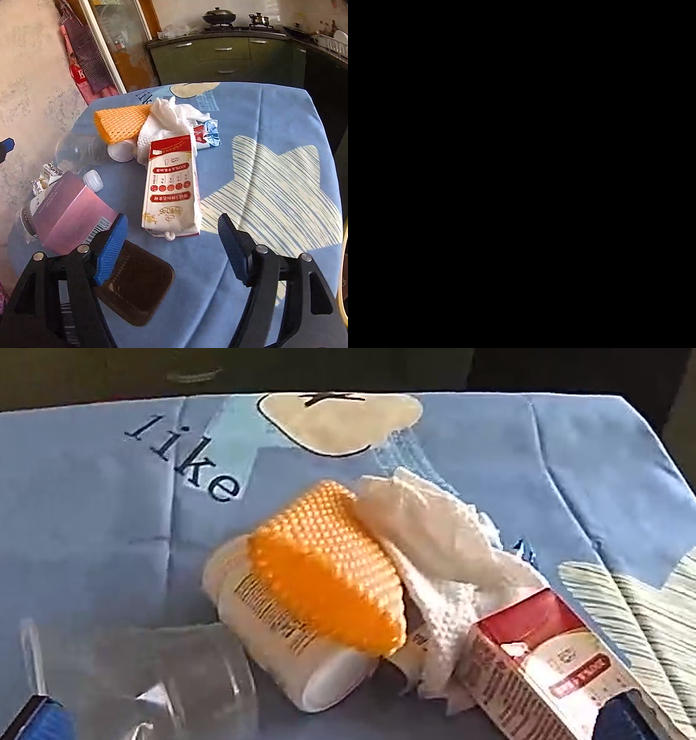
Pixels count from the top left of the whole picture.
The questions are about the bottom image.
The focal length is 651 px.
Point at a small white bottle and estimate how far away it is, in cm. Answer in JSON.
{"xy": [288, 635], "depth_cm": 26.3}
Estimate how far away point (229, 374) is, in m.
1.630
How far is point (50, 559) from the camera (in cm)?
33.6
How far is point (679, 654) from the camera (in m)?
0.327
